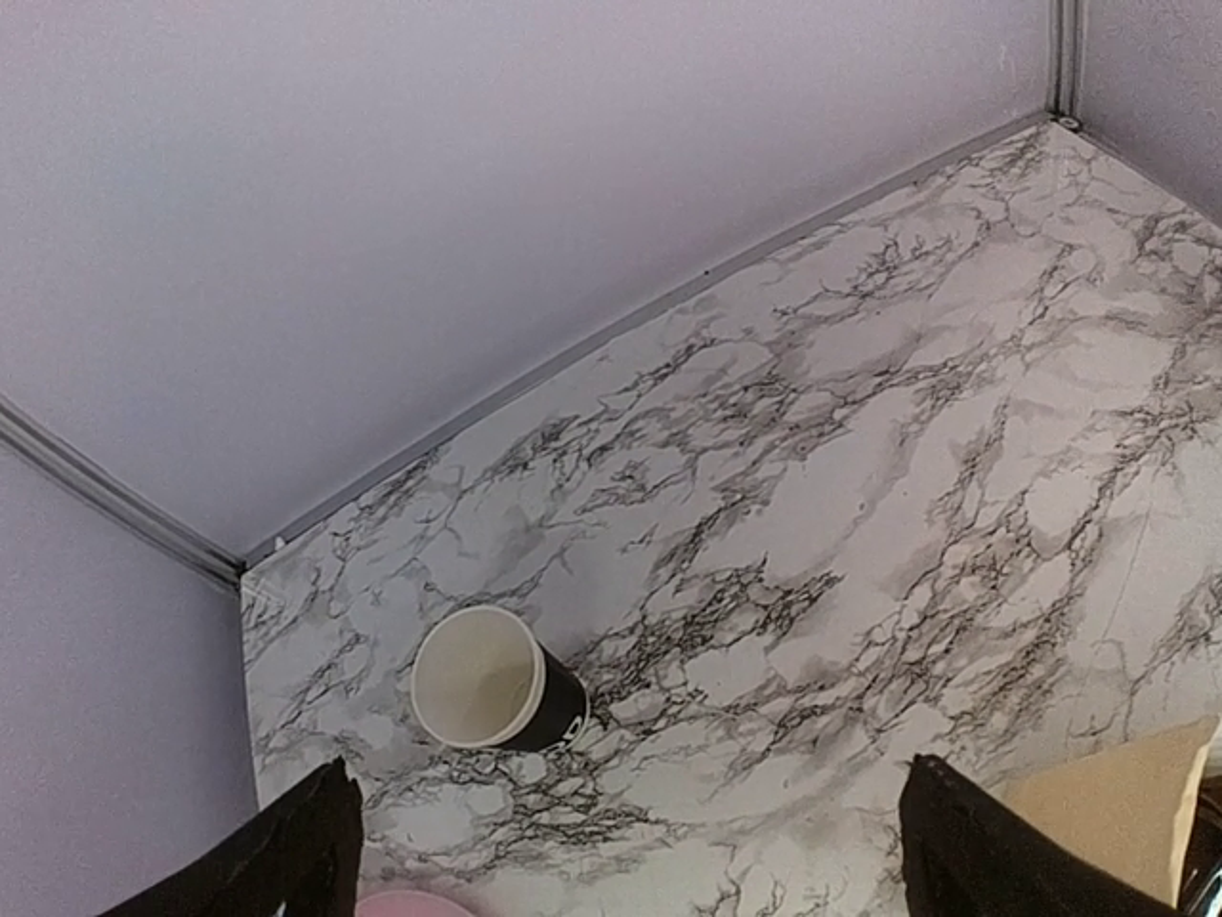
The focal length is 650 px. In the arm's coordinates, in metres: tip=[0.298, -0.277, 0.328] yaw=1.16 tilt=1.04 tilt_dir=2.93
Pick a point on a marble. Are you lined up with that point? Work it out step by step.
Marble: pixel (875, 507)
Where the gripper would land if lowered vertically: (797, 828)
Gap right in the picture: about 0.080 m
Gap up in the picture: about 0.212 m
Picture right, in the arm's axes = (cos(yaw), sin(yaw)) = (cos(1.16), sin(1.16)) = (0.399, 0.917)
Picture up, in the arm's axes = (-sin(yaw), cos(yaw)) = (-0.917, 0.399)
Move = gap right * picture right + gap up * picture up = 0.080 * (0.399, 0.917) + 0.212 * (-0.917, 0.399) = (-0.162, 0.158) m
Goal = tip + move = (0.298, -0.277) + (-0.162, 0.158) = (0.136, -0.119) m
Distance to move = sqrt((-0.162)^2 + 0.158^2) = 0.226 m
Lined up (within 0.02 m)? 0.226 >= 0.02, so no
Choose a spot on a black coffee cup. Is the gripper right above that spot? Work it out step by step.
Black coffee cup: pixel (489, 688)
Where the gripper would land if lowered vertically: (797, 828)
Gap right in the picture: about -0.162 m
Gap up in the picture: about 0.086 m
Picture right, in the arm's axes = (cos(yaw), sin(yaw)) = (cos(1.16), sin(1.16)) = (0.399, 0.917)
Picture up, in the arm's axes = (-sin(yaw), cos(yaw)) = (-0.917, 0.399)
Move = gap right * picture right + gap up * picture up = -0.162 * (0.399, 0.917) + 0.086 * (-0.917, 0.399) = (-0.144, -0.114) m
Goal = tip + move = (0.298, -0.277) + (-0.144, -0.114) = (0.154, -0.391) m
Distance to move = sqrt((-0.144)^2 + (-0.114)^2) = 0.184 m
Lined up (within 0.02 m)? 0.184 >= 0.02, so no
